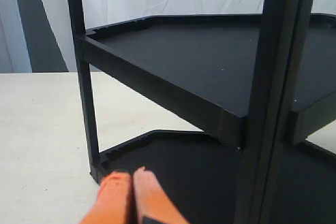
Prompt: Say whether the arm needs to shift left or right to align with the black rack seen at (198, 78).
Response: Right

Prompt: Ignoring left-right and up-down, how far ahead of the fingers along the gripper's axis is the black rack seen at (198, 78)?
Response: 5.3 inches

